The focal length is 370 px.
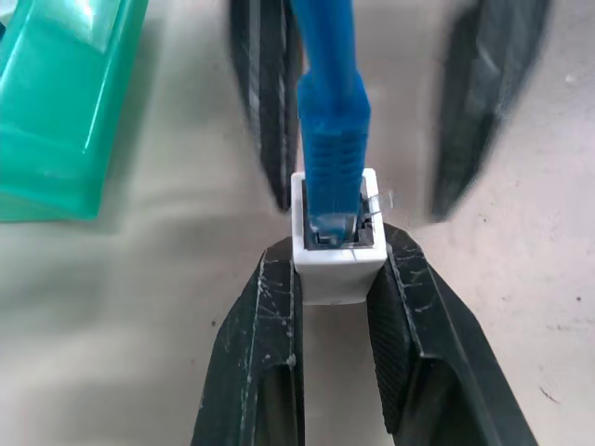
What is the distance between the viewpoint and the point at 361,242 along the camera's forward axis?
0.07 meters

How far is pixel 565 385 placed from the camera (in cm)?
8.4

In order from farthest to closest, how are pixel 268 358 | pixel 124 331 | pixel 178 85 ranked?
pixel 178 85 > pixel 124 331 > pixel 268 358

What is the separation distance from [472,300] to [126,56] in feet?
0.41

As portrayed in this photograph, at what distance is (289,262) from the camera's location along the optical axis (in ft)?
0.25

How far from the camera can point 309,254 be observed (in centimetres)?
7.4

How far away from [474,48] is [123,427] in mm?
121

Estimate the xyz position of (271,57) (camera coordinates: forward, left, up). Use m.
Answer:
(0.082, 0.006, 0.038)

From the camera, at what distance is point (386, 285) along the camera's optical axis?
7.2 centimetres

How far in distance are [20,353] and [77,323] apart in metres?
0.02

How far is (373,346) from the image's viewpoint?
7.9 cm

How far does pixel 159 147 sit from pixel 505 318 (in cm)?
11.6

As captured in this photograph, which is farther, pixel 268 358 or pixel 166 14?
pixel 166 14

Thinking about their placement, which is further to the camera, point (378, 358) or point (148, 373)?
point (148, 373)

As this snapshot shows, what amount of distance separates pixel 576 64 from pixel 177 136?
0.13 metres

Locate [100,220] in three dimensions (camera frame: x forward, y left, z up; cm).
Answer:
(11.7, 6.3, 0.1)

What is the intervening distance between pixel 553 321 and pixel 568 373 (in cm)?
1.2

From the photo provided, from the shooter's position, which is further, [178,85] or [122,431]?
[178,85]

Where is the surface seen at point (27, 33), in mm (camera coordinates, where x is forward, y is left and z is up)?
(90, 67, 47)

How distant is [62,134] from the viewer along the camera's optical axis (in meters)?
0.10

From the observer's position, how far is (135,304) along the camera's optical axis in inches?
4.10

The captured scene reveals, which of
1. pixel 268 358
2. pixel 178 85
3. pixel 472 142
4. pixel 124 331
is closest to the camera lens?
pixel 268 358

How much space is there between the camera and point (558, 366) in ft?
0.28
